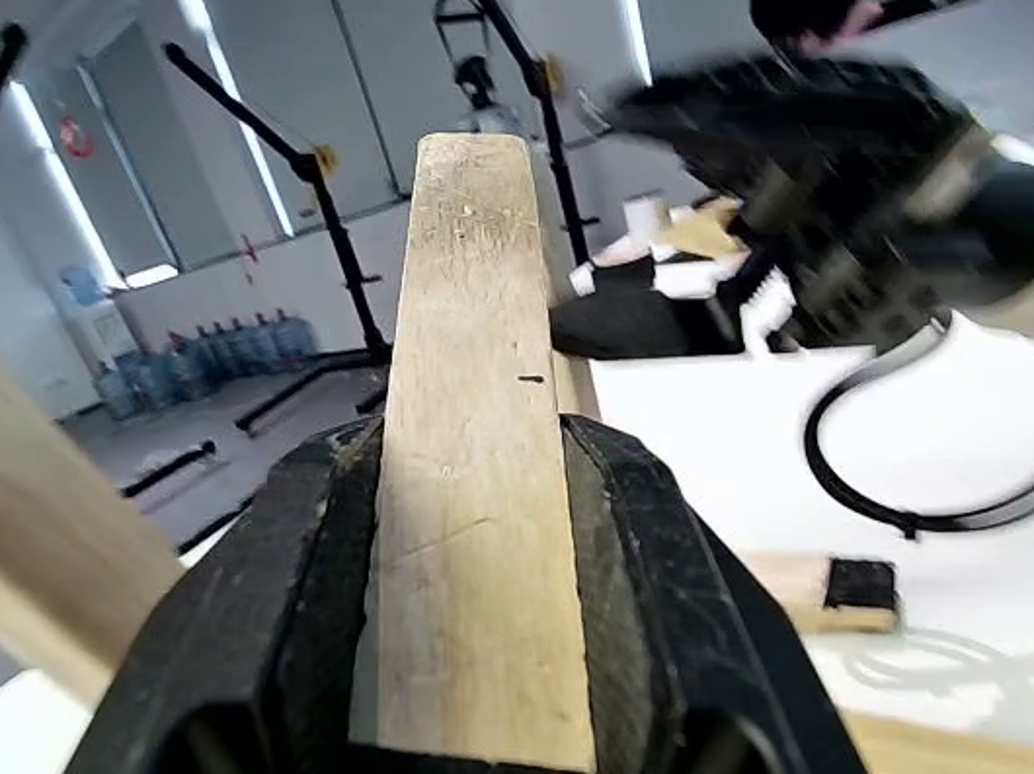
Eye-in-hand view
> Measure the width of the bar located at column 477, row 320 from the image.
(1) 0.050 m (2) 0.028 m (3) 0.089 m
(2) 0.028 m
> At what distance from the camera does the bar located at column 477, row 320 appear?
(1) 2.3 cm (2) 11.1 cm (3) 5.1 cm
(2) 11.1 cm
